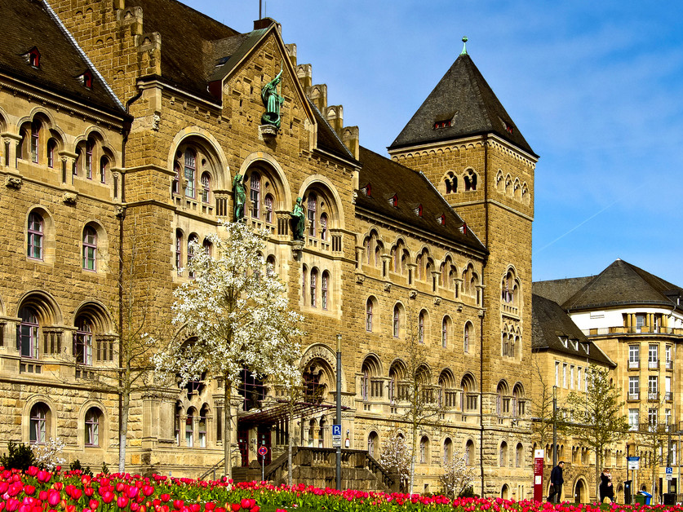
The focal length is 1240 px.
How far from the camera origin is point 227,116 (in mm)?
47916

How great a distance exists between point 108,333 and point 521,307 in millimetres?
37558

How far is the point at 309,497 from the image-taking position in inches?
985

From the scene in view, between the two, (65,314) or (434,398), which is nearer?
(65,314)

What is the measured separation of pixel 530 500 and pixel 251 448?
24.6m

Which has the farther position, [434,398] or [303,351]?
[434,398]

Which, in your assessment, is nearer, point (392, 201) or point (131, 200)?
point (131, 200)

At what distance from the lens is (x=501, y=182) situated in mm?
73914

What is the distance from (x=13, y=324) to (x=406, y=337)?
2749 cm

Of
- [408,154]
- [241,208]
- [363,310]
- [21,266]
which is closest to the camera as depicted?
[21,266]

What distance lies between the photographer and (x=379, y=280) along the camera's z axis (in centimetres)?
6061

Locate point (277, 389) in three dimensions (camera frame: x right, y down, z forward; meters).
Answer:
(-2.57, 5.39, 49.87)

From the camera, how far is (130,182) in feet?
145

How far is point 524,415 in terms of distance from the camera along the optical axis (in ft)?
244

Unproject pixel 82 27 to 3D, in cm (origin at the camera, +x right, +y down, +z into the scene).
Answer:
(-979, -863, 4687)

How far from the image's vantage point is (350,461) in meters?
51.9

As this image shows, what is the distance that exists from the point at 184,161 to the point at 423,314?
22727 mm

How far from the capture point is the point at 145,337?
41.1 meters

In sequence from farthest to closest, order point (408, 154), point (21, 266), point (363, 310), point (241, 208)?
1. point (408, 154)
2. point (363, 310)
3. point (241, 208)
4. point (21, 266)

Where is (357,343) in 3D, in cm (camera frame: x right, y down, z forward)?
(72, 407, 5721)

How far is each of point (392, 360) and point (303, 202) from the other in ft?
38.7

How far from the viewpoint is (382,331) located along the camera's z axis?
60.4 metres

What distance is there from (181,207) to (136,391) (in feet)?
22.7
